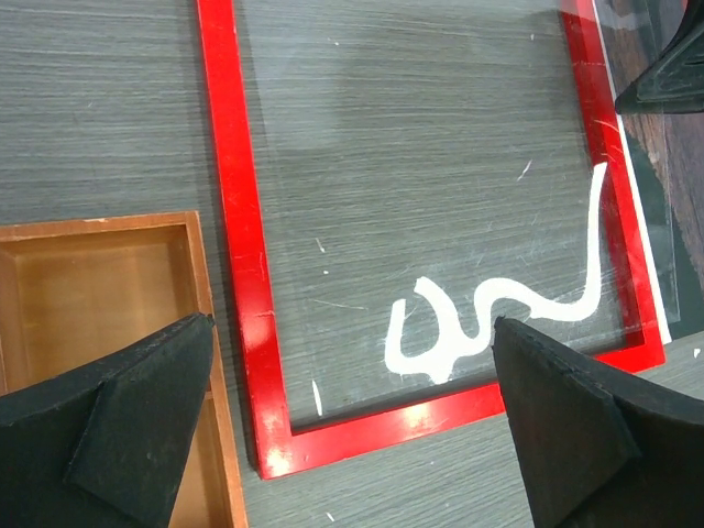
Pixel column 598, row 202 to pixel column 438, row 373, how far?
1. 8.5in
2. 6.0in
1
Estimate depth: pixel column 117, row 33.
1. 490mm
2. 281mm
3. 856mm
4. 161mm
2
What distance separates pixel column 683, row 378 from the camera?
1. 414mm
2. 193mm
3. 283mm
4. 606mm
1
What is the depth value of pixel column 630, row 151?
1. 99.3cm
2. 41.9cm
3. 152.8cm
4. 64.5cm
2
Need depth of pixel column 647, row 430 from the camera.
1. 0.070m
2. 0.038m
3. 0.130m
1
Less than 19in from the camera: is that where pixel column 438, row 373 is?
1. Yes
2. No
1
